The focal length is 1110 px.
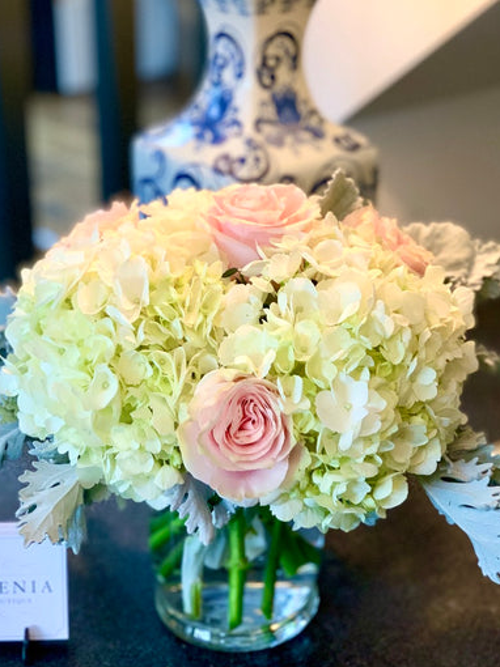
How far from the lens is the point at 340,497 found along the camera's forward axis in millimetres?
772

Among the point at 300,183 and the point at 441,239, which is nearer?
the point at 441,239

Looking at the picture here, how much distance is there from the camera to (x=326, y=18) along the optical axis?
1.43m

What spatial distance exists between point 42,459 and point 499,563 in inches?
13.2

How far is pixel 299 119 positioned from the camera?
1.19 metres

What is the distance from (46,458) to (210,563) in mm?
207

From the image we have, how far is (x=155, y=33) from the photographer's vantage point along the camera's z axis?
4.26 metres

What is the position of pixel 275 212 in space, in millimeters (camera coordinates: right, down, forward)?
(19, -91, 829)

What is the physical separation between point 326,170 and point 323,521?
1.64ft

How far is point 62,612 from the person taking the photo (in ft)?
3.11

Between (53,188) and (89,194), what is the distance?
0.14 m

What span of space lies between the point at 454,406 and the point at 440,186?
0.97 meters

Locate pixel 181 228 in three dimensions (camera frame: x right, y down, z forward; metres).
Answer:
(-0.05, -0.08, 0.83)

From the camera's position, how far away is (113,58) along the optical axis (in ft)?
6.11

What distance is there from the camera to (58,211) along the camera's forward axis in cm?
305

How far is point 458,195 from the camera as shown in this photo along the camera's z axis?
1.73m

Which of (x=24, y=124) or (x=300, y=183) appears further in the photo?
(x=24, y=124)

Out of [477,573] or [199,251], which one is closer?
[199,251]

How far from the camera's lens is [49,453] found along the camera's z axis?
2.64 ft

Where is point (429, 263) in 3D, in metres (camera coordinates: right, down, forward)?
(0.14, -0.06, 0.88)

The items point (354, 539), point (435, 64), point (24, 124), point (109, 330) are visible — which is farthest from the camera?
point (24, 124)

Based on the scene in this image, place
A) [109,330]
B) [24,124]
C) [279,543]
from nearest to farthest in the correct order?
[109,330]
[279,543]
[24,124]

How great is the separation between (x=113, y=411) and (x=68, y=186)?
8.42 feet
